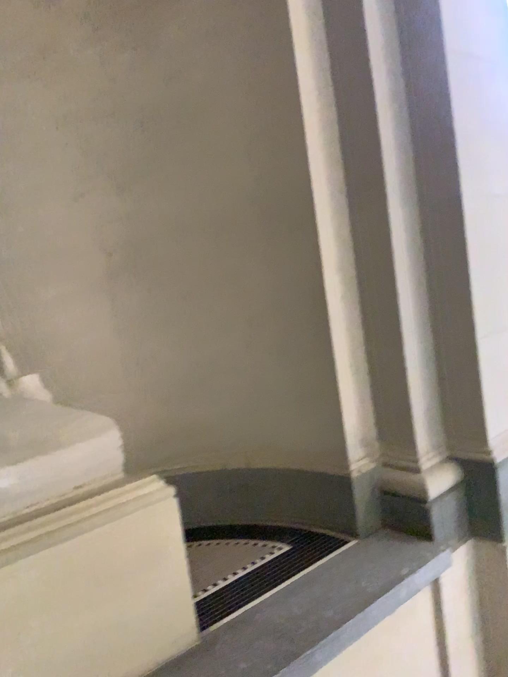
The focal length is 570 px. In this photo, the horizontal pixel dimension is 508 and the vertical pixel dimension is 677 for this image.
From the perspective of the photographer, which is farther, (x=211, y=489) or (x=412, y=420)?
(x=211, y=489)

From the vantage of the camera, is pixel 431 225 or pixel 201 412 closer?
pixel 431 225

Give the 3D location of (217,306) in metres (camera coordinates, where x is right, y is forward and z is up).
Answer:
(-0.16, 2.35, 0.12)

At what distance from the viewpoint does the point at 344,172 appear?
7.01 feet

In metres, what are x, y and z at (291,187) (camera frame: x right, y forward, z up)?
(0.13, 2.10, 0.55)

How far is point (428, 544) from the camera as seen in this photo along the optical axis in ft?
6.68

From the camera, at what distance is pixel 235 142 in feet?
7.27

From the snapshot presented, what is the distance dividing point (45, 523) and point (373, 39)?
1880 mm

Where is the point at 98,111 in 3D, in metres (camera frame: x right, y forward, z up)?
(-0.64, 2.31, 0.92)

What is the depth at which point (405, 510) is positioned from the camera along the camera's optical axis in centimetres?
211

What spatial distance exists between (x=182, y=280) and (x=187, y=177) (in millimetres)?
420

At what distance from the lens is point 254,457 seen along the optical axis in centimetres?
237

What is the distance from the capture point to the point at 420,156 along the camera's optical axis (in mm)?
2084

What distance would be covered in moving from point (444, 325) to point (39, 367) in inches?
63.8

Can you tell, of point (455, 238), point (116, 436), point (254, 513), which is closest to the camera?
point (116, 436)

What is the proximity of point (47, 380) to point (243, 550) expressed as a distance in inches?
40.9

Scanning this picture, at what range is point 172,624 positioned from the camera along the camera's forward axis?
1.57 meters

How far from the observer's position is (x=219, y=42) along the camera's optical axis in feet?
7.15

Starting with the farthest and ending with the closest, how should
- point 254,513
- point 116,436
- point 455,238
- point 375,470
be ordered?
1. point 254,513
2. point 375,470
3. point 455,238
4. point 116,436

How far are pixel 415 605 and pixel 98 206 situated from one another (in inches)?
77.1

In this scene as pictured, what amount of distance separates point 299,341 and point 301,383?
169 millimetres

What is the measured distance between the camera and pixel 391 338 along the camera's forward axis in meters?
2.10
